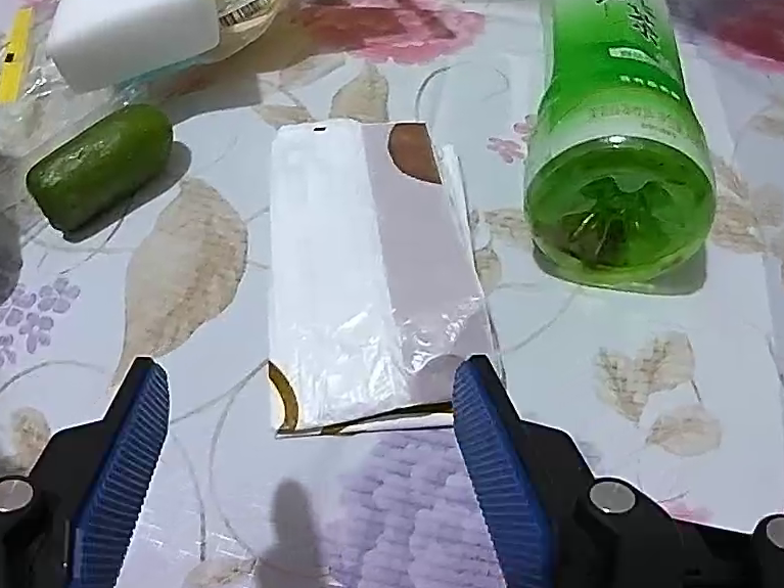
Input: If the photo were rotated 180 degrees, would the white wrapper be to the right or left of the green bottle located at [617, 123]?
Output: right
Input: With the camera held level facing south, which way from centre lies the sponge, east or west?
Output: east
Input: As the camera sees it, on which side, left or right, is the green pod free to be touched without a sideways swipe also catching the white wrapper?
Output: left
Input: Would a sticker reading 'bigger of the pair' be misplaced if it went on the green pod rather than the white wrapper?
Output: yes
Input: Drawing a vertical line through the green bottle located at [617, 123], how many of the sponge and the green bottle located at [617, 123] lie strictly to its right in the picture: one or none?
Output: none
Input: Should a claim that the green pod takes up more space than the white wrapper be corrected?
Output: yes
